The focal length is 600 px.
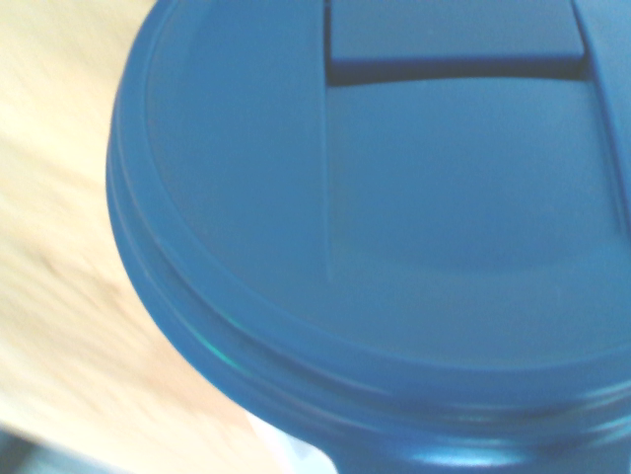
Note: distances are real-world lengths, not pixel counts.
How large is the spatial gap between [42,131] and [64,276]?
0.280 feet

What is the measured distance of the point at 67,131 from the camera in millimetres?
354

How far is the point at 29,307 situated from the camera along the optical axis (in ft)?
1.17

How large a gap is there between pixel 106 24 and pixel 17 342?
19.5 cm

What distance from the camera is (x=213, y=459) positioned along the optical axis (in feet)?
1.23

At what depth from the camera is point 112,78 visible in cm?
35.5

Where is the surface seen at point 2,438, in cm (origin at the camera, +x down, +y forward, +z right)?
(12.4, 35.9, -18.8)

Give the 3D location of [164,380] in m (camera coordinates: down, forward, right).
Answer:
(0.091, 0.368, -0.093)

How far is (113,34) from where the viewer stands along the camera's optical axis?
35.3 centimetres

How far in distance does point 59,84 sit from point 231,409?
0.22 m

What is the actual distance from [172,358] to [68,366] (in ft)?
0.20

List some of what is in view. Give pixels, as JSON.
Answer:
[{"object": "blue lid", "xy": [394, 216]}]

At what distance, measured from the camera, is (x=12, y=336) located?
1.172 ft

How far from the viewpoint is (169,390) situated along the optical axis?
0.37 meters

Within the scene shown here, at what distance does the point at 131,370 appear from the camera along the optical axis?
36.6cm
